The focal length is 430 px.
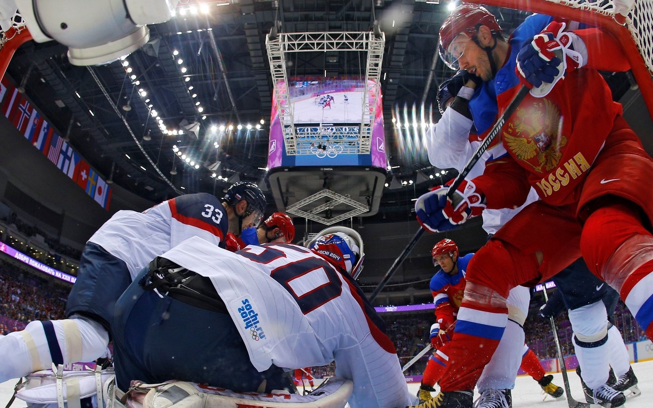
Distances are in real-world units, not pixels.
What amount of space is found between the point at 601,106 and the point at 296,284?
1.23 meters

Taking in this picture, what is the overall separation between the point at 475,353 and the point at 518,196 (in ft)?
2.40

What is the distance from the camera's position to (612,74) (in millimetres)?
12852

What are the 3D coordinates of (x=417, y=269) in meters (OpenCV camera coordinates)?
(4.87, 3.49, 22.88)

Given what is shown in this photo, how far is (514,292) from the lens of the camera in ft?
6.98

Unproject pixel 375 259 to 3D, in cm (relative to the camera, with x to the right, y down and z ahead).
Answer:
(262, 293, 2273)

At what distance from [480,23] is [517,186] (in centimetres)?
72

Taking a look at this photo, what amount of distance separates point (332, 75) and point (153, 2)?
13589 mm

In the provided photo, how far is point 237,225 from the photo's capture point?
3.33m

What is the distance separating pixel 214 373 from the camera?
1.25 meters

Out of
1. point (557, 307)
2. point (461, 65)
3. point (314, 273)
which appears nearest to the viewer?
point (314, 273)

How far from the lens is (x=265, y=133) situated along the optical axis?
1678 centimetres

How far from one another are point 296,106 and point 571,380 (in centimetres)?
787

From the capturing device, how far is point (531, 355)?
12.8ft

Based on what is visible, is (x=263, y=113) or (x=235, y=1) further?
(x=263, y=113)

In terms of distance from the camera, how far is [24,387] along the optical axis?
1.68 metres

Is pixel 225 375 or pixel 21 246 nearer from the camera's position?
pixel 225 375

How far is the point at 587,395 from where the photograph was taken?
7.02ft

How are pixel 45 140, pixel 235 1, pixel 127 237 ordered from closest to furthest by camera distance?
pixel 127 237, pixel 235 1, pixel 45 140

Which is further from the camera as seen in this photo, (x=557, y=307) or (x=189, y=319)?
(x=557, y=307)

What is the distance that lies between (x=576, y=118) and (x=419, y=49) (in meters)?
12.6

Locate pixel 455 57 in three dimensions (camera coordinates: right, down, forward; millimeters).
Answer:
(601, -682, 1990)

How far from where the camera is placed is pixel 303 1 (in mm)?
10656
